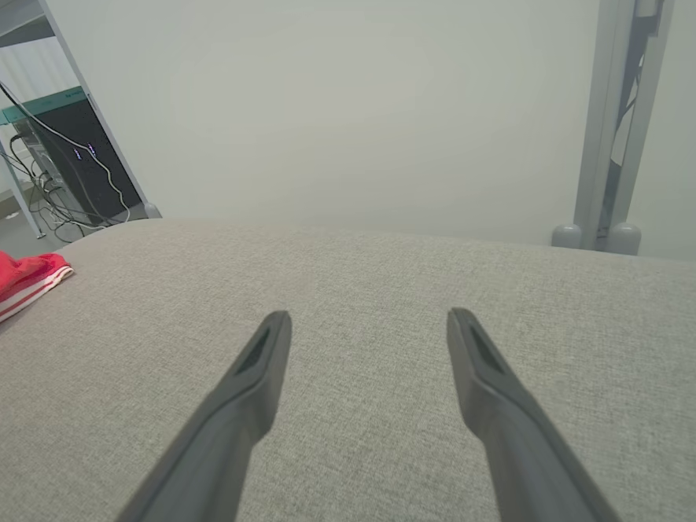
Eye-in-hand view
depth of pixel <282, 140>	72.5cm
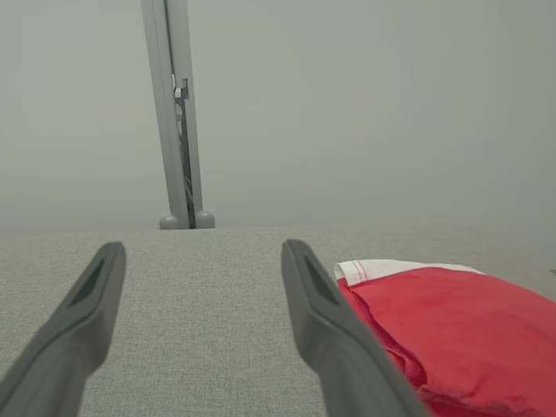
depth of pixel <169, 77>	66.1cm
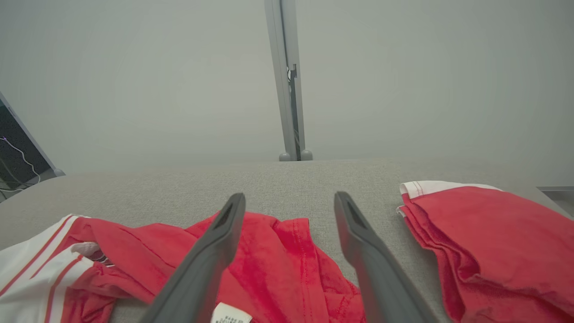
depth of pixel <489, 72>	54.8cm
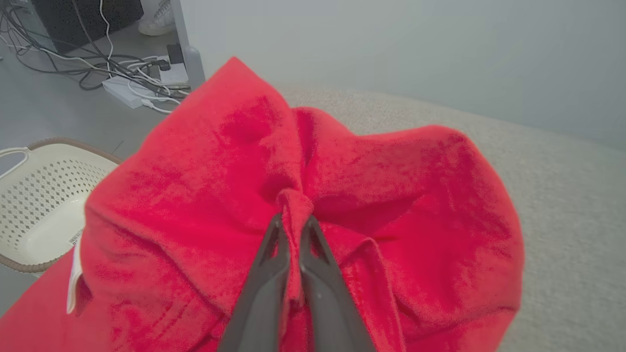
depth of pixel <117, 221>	10.9cm
